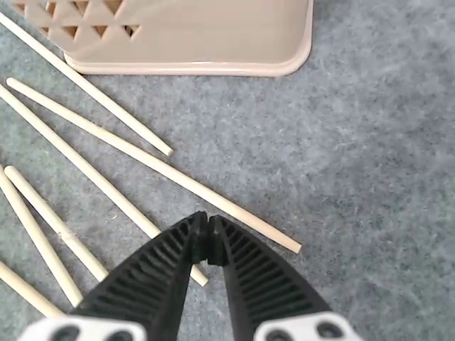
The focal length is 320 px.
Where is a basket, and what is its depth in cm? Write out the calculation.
Pixel: (192, 42)
Edge pixels: (47, 38), (311, 38)
Apparent size = 311 − 47 = 264 px
Physical size ≈ 13.5 cm
Distance = focal length × physical size ÷ apparent size = 320 × 13.5 ÷ 264 = 16.4 cm
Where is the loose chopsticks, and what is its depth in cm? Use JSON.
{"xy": [156, 166], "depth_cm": 16.5}
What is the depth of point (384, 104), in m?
0.157
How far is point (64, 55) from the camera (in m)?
0.189
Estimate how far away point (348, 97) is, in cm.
16.1
